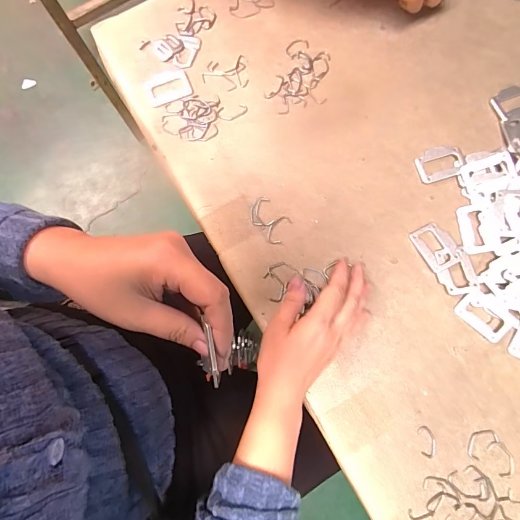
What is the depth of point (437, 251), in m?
0.380
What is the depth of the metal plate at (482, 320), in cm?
37.0
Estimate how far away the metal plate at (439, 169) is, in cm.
39.6
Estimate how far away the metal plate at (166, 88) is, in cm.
41.8
